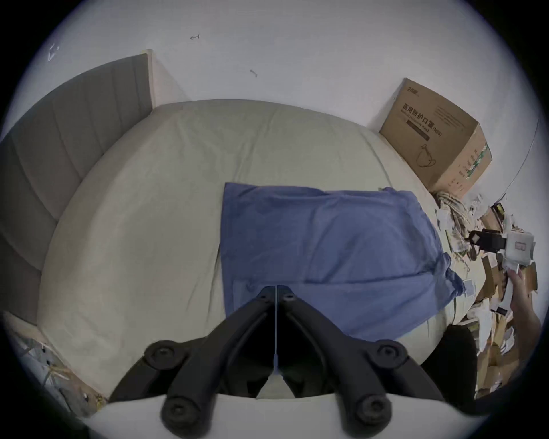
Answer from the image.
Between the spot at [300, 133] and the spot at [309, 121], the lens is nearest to the spot at [300, 133].
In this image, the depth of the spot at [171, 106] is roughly 61 cm.
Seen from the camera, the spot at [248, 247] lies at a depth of 26 cm.
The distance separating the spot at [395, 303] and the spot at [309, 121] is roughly 76 cm.
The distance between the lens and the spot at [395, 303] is 24 cm.
